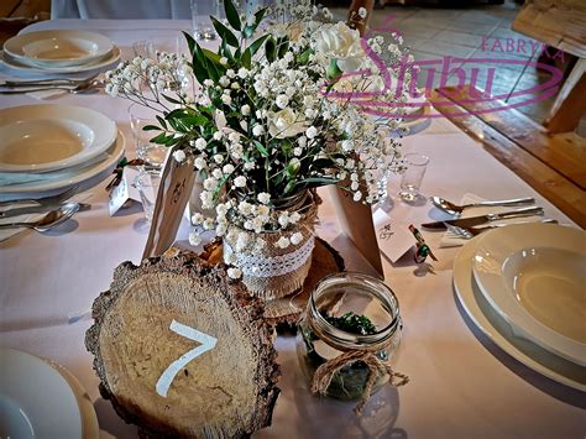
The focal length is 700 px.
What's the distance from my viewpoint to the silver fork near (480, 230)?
About 1.064 meters.

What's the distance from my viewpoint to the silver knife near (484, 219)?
About 1.083 meters.

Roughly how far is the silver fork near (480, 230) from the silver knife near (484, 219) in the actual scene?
About 0.027 meters.

